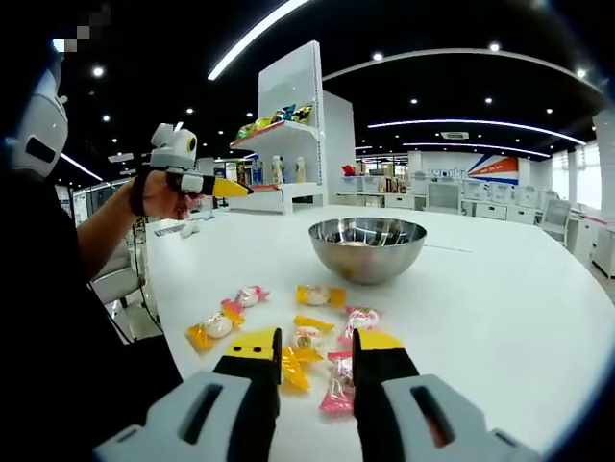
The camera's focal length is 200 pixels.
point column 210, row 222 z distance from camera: 1009 millimeters
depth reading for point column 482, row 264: 335 millimeters
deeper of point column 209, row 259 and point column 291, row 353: point column 209, row 259
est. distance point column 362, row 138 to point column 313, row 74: 4936 millimeters
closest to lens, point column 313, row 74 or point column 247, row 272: point column 247, row 272
